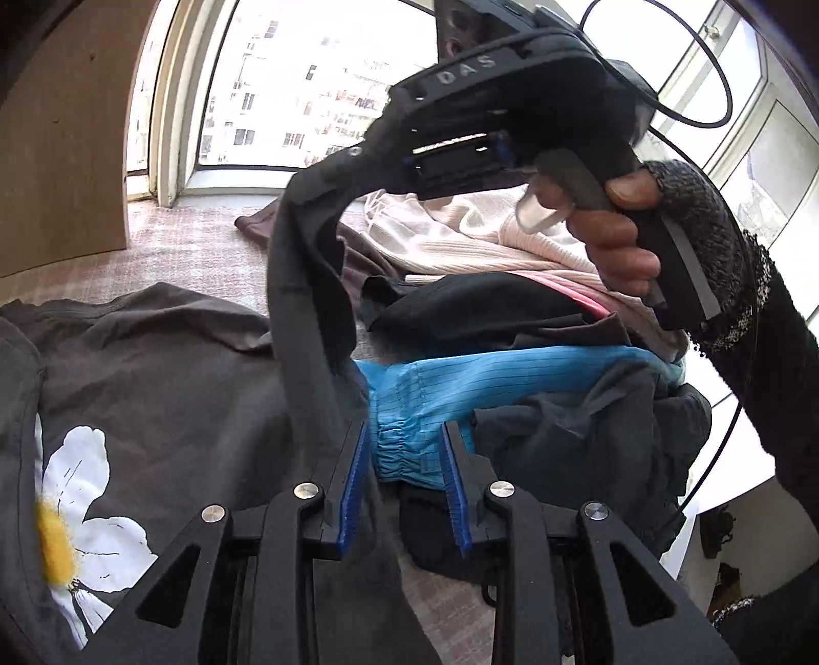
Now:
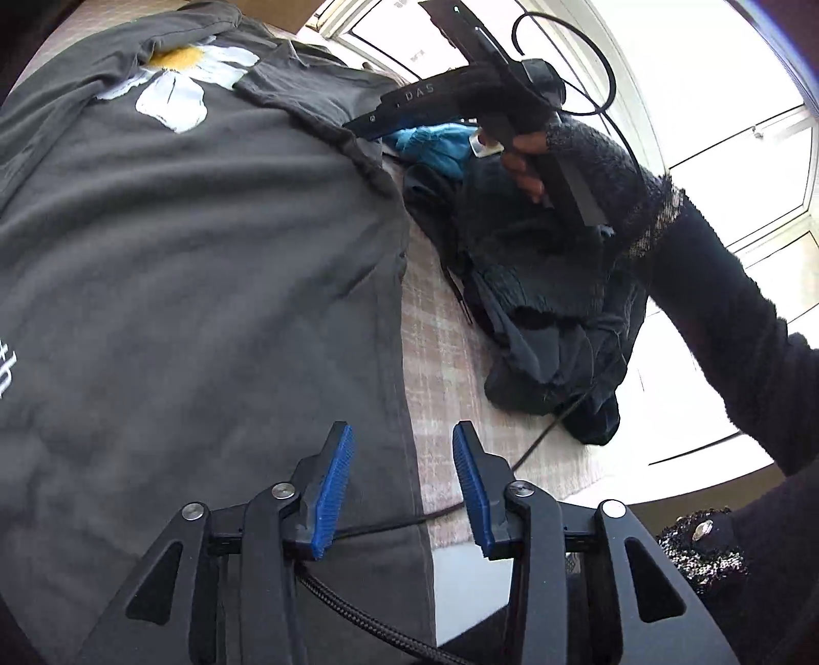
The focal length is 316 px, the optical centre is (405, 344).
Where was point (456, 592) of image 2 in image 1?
out of view
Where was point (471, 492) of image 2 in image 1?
on the gripper
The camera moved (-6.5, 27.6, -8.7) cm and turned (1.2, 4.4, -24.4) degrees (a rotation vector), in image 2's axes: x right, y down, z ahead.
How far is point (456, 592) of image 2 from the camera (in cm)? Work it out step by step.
Match in image 1: out of view, so can't triangulate
Estimated depth ≈ 14.4 cm
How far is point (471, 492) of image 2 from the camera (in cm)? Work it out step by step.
Match in image 1: it moves with the camera, so can't triangulate
Estimated depth ≈ 8.3 cm
